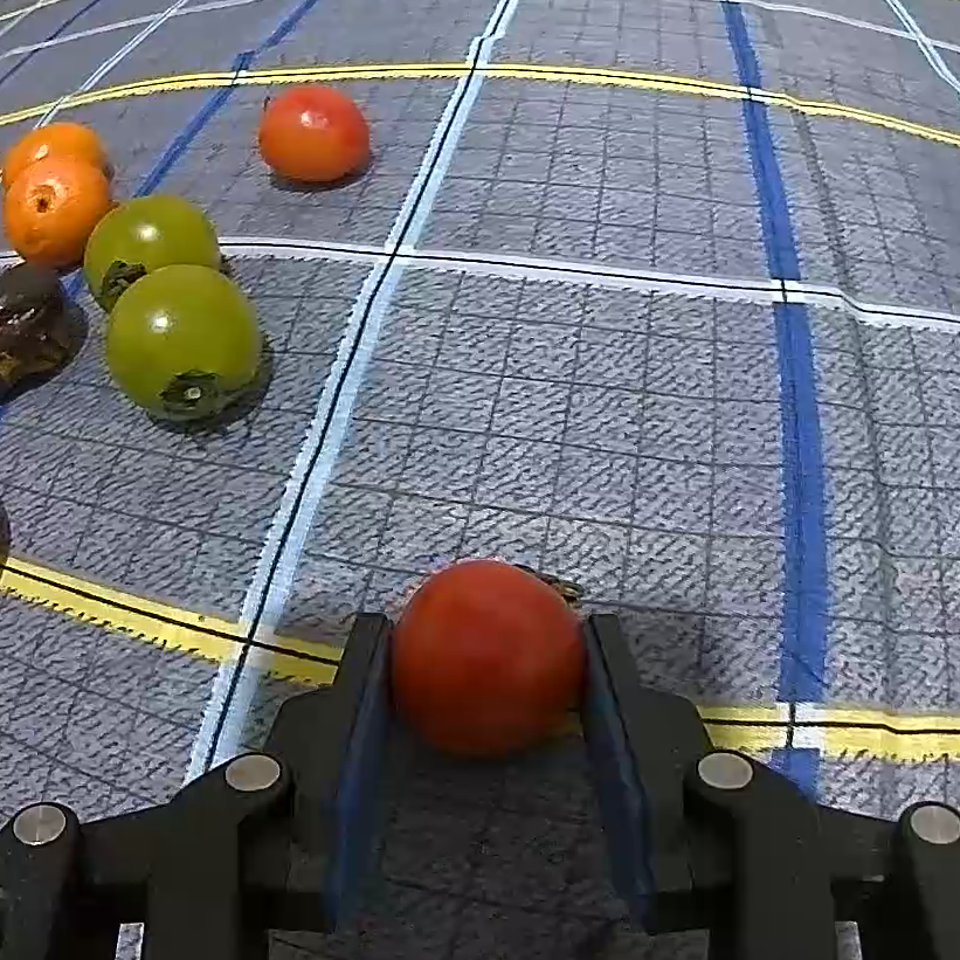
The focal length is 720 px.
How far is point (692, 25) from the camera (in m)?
0.267
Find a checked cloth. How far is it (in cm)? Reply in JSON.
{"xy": [724, 384], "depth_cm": 15.8}
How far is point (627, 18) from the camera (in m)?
0.272
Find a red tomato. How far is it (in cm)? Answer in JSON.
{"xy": [487, 655], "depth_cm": 10.2}
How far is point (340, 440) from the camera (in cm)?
15.9
